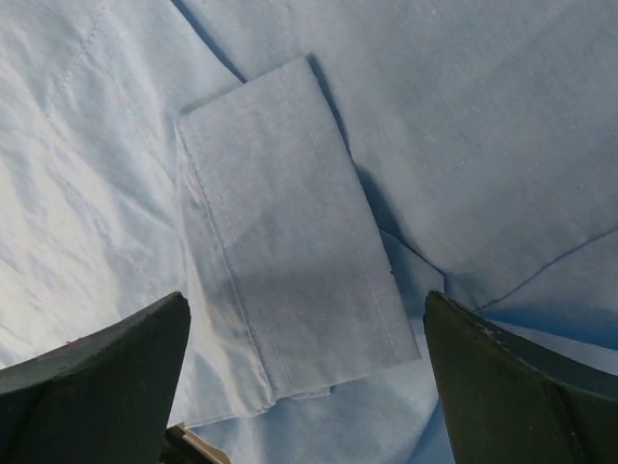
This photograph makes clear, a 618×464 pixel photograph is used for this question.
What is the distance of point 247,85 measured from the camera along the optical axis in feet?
0.45

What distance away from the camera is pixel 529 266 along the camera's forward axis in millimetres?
133

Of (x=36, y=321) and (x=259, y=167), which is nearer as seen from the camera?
(x=259, y=167)

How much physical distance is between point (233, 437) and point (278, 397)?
43mm

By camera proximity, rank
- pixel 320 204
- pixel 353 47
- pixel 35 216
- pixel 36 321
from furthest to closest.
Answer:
1. pixel 36 321
2. pixel 35 216
3. pixel 320 204
4. pixel 353 47

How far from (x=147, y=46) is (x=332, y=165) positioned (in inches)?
2.92

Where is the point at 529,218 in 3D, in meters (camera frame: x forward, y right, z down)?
(0.124, 0.065, -0.004)

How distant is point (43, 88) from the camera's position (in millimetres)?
175

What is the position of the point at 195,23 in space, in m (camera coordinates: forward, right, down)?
(0.132, -0.035, -0.065)

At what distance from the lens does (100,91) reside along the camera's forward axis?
0.540 feet

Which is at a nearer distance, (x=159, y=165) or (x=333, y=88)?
(x=333, y=88)

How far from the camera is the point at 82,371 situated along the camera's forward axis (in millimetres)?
79

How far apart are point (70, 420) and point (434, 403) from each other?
13.6cm

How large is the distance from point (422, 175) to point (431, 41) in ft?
0.13

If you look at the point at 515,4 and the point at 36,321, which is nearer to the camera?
the point at 515,4

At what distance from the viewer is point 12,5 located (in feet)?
0.51

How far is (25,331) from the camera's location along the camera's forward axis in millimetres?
357

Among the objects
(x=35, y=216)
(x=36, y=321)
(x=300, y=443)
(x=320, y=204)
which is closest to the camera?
(x=320, y=204)

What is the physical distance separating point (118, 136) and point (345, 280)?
11.0cm

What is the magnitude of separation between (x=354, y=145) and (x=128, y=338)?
0.276 ft

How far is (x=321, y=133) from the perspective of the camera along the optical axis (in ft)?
0.45

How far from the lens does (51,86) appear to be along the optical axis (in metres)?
0.17

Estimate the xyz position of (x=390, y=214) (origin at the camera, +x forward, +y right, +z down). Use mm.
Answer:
(143, 27, -6)
